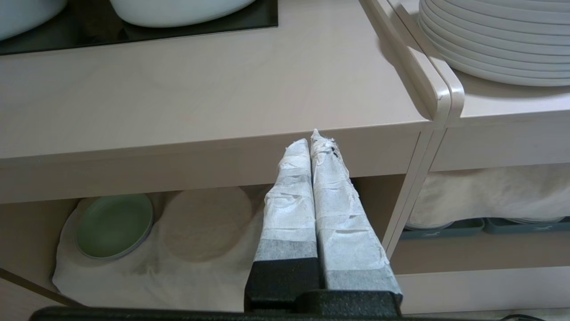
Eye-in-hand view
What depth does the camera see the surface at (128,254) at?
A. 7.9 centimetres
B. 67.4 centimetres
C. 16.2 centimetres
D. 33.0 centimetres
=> B.
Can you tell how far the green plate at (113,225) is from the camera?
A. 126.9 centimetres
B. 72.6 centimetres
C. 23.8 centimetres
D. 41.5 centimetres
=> B.
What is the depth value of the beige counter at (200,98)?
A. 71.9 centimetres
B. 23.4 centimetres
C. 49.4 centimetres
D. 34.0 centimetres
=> D.
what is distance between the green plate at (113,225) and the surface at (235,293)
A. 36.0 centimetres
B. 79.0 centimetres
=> A.
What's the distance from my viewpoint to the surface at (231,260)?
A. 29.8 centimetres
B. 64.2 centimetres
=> B.
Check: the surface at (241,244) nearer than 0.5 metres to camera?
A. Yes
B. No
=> B.
